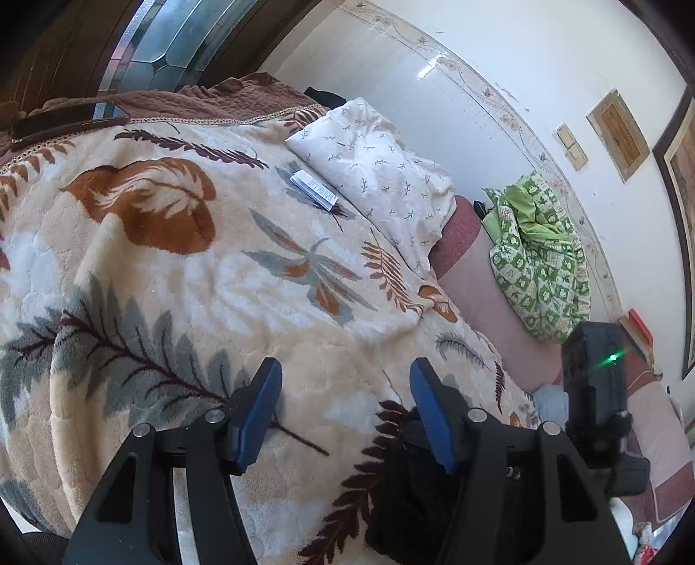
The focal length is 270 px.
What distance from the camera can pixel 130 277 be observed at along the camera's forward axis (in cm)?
11.9

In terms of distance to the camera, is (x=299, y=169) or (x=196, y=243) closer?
(x=196, y=243)

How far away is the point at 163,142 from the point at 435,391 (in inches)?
13.37

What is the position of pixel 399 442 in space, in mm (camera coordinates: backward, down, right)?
(-209, 133, 48)

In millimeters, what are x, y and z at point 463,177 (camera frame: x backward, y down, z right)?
(-784, -391, 397)

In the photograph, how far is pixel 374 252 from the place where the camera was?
440 millimetres

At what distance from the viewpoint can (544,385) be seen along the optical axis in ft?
2.261

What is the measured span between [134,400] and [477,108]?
1037mm

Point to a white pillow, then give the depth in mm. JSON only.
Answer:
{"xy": [374, 174], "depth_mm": 474}

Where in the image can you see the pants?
(400, 500)

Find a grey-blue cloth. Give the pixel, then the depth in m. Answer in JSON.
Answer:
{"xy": [547, 400], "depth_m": 0.633}

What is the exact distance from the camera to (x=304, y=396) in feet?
0.548

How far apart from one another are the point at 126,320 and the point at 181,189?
0.117 m

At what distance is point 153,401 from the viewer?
0.098 meters

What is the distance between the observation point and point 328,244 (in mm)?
341

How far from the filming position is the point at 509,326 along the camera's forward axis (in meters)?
0.658

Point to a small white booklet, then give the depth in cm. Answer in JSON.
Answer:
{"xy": [315, 189], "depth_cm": 39.9}

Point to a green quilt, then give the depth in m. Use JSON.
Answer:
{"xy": [539, 261], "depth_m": 0.586}

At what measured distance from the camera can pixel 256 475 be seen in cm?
11.3

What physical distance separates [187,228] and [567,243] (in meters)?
0.776

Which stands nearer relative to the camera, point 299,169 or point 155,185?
point 155,185

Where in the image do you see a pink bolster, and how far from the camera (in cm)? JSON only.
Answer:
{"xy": [478, 283], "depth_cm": 63.8}

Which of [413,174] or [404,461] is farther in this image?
[413,174]
